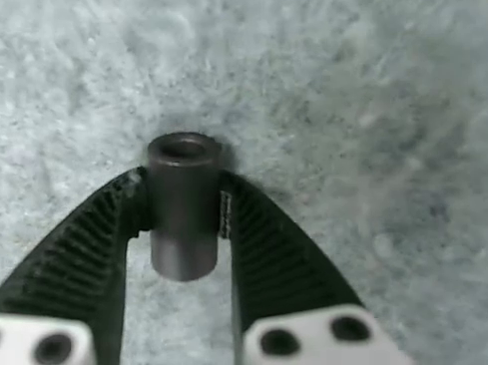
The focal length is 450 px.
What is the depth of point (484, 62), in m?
0.104
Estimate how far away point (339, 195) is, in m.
0.121
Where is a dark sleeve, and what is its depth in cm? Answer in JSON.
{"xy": [185, 201], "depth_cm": 10.5}
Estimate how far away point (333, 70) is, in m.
0.106
